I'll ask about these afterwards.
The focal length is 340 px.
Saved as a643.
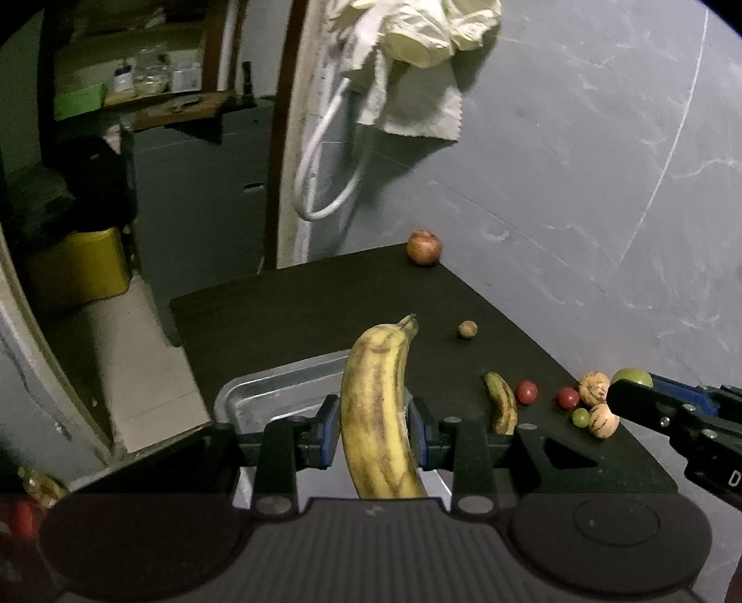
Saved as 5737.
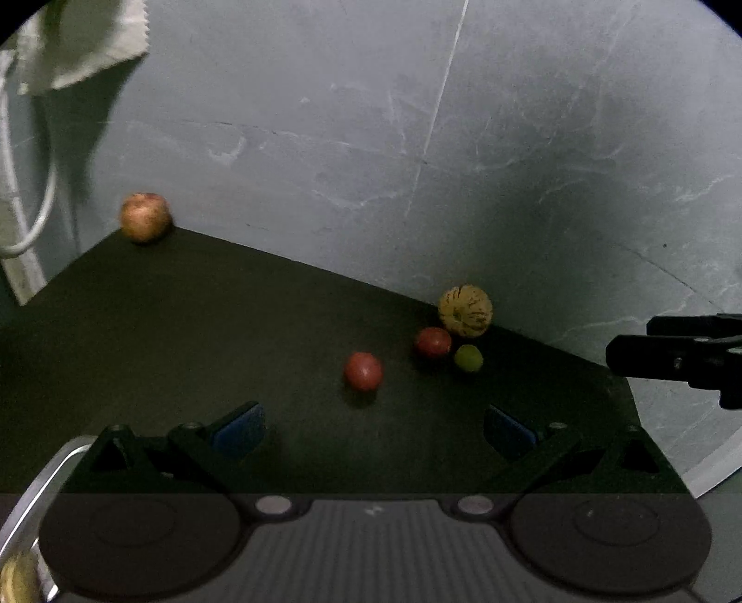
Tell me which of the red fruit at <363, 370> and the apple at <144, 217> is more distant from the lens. The apple.
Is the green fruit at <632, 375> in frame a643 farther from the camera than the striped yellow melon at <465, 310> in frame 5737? Nope.
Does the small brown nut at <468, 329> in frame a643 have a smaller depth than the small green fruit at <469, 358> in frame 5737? Nope.
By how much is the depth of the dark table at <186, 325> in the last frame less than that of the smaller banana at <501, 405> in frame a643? 0.112 m.
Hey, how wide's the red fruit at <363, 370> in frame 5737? 0.030 m.
